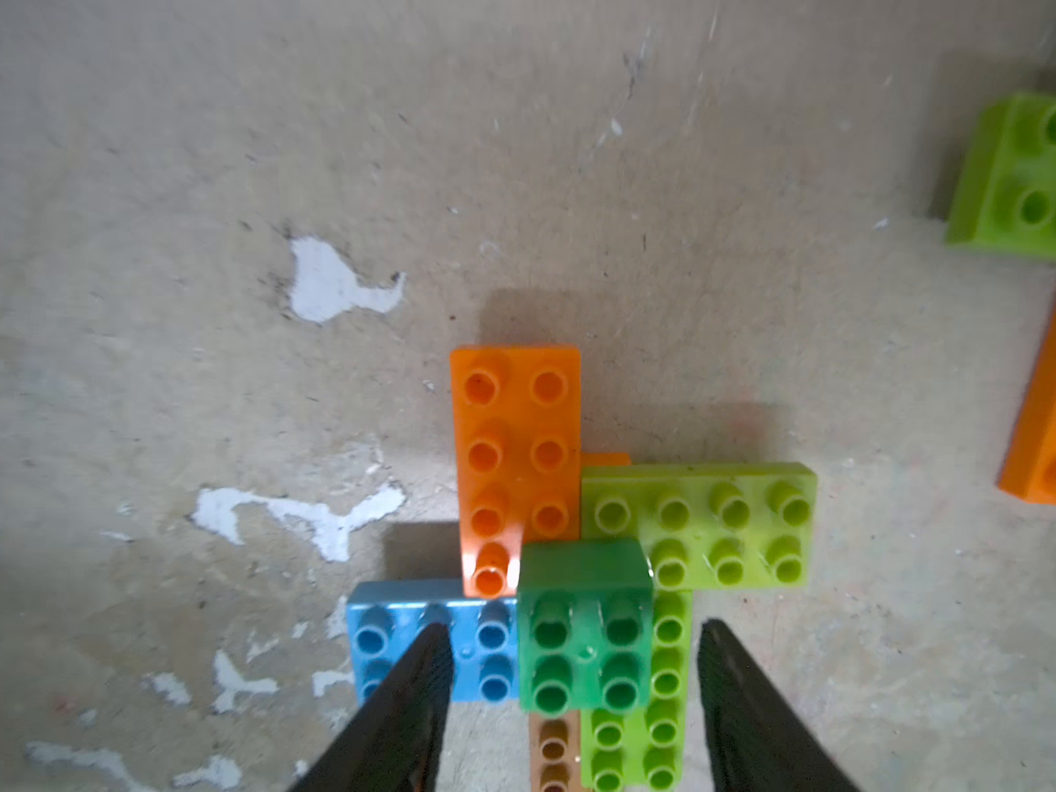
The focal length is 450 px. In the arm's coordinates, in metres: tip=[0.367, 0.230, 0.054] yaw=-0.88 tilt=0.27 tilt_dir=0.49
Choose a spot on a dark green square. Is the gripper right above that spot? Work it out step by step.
Dark green square: at (585, 624)
Where the gripper would land: (572, 626)
Offset right in the image ≈ 0.002 m
Offset up in the image ≈ -0.001 m
Image right, in the arm's axes = (cos(yaw), sin(yaw)) = (cos(-0.88), sin(-0.88)) = (0.637, -0.771)
Image up, in the arm's axes = (-sin(yaw), cos(yaw)) = (0.771, 0.637)
Move = offset right × image right + offset up × image up = 0.002 × (0.637, -0.771) + (-0.001) × (0.771, 0.637) = (0.001, -0.002) m
Goal = tip + move = (0.367, 0.230) + (0.001, -0.002) = (0.368, 0.228) m
Distance to move = √(0.001² + (-0.002)²) = 0.002 m
Lined up (within 0.02 m)? 0.002 < 0.02, so yes
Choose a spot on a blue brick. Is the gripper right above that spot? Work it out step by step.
Blue brick: at (379, 616)
Where the gripper would land: (572, 626)
Offset right in the image ≈ -0.052 m
Offset up in the image ≈ -0.010 m (measured in the arm's xy plane; from this camera angle, the point appears above the landing spot)
Image right, in the arm's axes = (cos(yaw), sin(yaw)) = (cos(-0.88), sin(-0.88)) = (0.637, -0.771)
Image up, in the arm's axes = (-sin(yaw), cos(yaw)) = (0.771, 0.637)
Move = offset right × image right + offset up × image up = -0.052 × (0.637, -0.771) + (-0.010) × (0.771, 0.637) = (-0.041, 0.034) m
Goal = tip + move = (0.367, 0.230) + (-0.041, 0.034) = (0.326, 0.264) m
Distance to move = √((-0.041)² + 0.034²) = 0.053 m
Lined up (within 0.02 m)? 0.053 ≥ 0.02, so no
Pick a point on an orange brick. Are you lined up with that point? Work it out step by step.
Orange brick: at (517, 453)
Where the gripper would land: (572, 626)
Offset right in the image ≈ -0.014 m
Offset up in the image ≈ 0.032 m
Image right, in the arm's axes = (cos(yaw), sin(yaw)) = (cos(-0.88), sin(-0.88)) = (0.637, -0.771)
Image up, in the arm's axes = (-sin(yaw), cos(yaw)) = (0.771, 0.637)
Move = offset right × image right + offset up × image up = -0.014 × (0.637, -0.771) + 0.032 × (0.771, 0.637) = (0.016, 0.031) m
Goal = tip + move = (0.367, 0.230) + (0.016, 0.031) = (0.383, 0.261) m
Distance to move = √(0.016² + 0.031²) = 0.035 m
Lined up (within 0.02 m)? 0.035 ≥ 0.02, so no
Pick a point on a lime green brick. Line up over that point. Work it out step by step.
Lime green brick: at (701, 528)
Where the gripper would land: (572, 626)
Offset right in the image ≈ 0.036 m
Offset up in the image ≈ 0.012 m
Image right, in the arm's axes = (cos(yaw), sin(yaw)) = (cos(-0.88), sin(-0.88)) = (0.637, -0.771)
Image up, in the arm's axes = (-sin(yaw), cos(yaw)) = (0.771, 0.637)
Move = offset right × image right + offset up × image up = 0.036 × (0.637, -0.771) + 0.012 × (0.771, 0.637) = (0.032, -0.020) m
Goal = tip + move = (0.367, 0.230) + (0.032, -0.020) = (0.399, 0.210) m
Distance to move = √(0.032² + (-0.020)²) = 0.038 m
Lined up to begin with (within 0.02 m)? 0.038 ≥ 0.02, so no
